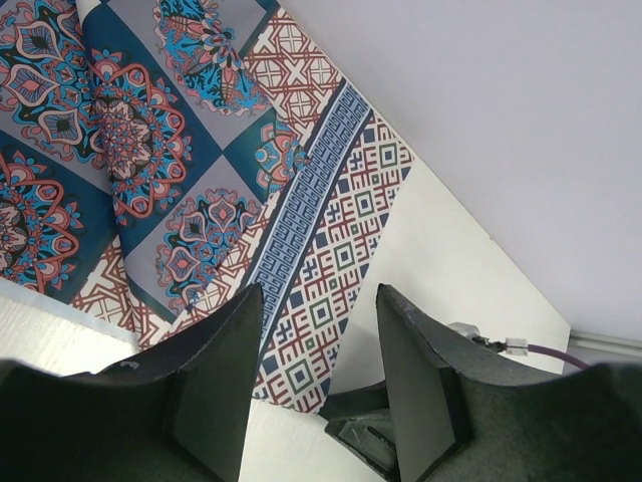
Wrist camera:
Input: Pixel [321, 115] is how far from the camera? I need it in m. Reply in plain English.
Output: The distance from the camera to pixel [321, 115] is 0.371 metres.
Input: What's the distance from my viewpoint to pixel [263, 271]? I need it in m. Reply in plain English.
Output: The z-distance from the camera to pixel [263, 271] is 0.339 metres.
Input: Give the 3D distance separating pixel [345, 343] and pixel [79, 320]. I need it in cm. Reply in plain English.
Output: The distance from pixel [345, 343] to pixel [79, 320] is 24.3 centimetres.
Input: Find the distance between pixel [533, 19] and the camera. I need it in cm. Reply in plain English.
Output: Seen from the camera, pixel [533, 19] lies at a depth of 28.0 centimetres.
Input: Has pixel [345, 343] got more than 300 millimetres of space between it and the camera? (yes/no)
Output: Yes
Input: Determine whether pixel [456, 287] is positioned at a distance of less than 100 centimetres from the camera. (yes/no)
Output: Yes
